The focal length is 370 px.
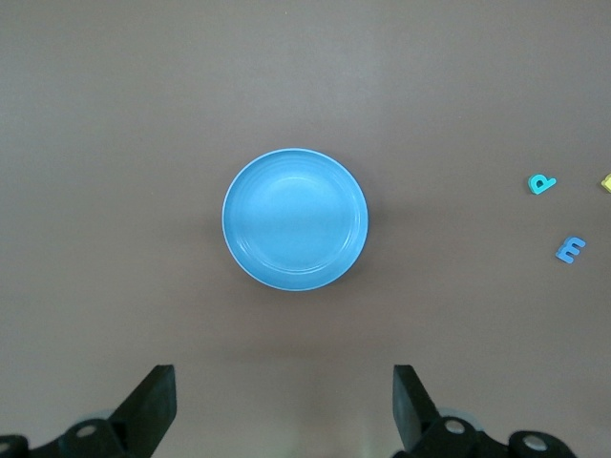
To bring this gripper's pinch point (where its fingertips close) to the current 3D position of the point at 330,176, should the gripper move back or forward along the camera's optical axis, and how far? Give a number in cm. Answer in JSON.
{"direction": "forward", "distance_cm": 33.0}

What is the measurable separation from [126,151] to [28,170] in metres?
0.14

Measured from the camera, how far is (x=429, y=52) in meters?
0.47

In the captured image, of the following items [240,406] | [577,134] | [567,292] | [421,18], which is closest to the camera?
[421,18]

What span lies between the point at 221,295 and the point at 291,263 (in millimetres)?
118

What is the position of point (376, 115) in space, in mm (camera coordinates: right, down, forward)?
(90, -154, 485)

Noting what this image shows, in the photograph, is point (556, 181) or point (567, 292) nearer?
point (556, 181)

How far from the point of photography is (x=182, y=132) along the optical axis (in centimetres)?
49.4

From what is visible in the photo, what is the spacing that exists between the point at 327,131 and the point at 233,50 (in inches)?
6.20

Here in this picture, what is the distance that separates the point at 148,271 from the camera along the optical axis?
0.54 meters

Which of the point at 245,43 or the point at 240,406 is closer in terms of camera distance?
the point at 245,43

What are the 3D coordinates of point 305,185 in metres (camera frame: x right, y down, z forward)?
(-0.005, -0.065, 0.504)

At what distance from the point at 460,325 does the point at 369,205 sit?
0.23m

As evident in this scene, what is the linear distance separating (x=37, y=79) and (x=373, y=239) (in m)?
0.50

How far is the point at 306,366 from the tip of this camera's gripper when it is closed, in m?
0.44

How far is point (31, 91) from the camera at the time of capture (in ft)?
1.59

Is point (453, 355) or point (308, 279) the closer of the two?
point (308, 279)

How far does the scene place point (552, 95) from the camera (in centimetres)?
47.5

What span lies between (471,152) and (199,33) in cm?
38.6

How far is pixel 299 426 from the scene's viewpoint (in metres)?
0.60

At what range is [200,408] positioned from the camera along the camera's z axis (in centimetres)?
60.1

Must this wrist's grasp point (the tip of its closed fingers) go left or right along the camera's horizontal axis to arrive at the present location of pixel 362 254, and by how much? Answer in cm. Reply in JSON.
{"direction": "right", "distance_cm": 8.7}

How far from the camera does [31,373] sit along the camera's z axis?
590 millimetres

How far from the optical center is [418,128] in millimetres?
488

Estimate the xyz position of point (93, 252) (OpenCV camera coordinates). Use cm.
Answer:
(-31.6, 2.8, 53.8)

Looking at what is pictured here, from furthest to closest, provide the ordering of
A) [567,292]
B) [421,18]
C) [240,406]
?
[240,406] > [567,292] > [421,18]

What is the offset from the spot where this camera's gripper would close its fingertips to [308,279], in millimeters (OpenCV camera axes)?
(11, 2, 357)
